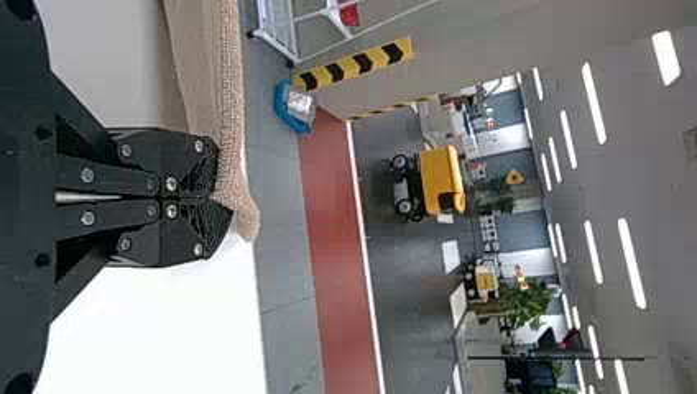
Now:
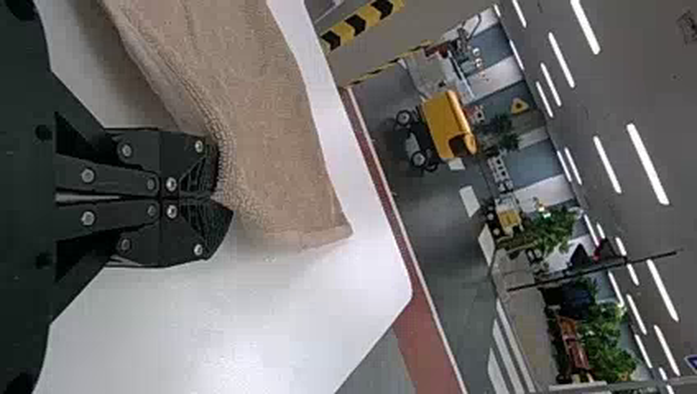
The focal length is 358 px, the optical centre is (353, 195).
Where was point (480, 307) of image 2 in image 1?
[436, 370]
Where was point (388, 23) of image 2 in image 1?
[395, 70]
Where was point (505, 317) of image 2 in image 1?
[460, 386]
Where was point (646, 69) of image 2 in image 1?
[646, 171]
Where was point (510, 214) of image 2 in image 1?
[488, 277]
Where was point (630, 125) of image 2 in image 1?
[621, 220]
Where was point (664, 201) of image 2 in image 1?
[642, 304]
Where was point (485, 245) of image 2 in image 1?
[456, 305]
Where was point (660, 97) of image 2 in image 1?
[654, 201]
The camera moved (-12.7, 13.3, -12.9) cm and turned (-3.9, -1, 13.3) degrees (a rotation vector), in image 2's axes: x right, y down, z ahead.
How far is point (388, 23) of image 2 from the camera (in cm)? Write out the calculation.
Same point in image 1: (395, 70)
Lens distortion: small
Without the rotation = (395, 70) rotated by (3.9, 1, -13.3) degrees = (369, 35)
Shift in x = 369 - 388 = -19 px
Pixels from centre = 369 - 353 = 16 px
Depth = (focal length × move right - pixels from centre × move ahead) / shift = (358 × (-12.7) - 16 × (-12.9)) / (-19) = (-4546.6 - (-206.4)) / (-19) = -4340.2 / (-19) = 228.4 cm
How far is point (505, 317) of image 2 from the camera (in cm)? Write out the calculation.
Same point in image 1: (460, 386)
Lens distortion: small
Without the rotation = (460, 386) rotated by (3.9, 1, -13.3) degrees = (501, 328)
Shift in y = 328 - 317 = 11 px
Pixels from centre = 328 - 195 = 133 px
Depth = (focal length × move down - pixels from centre × move ahead) / shift = (358 × 13.3 - 133 × (-12.9)) / 11 = (4761.4 - (-1715.7)) / 11 = 6477.1 / 11 = 588.8 cm
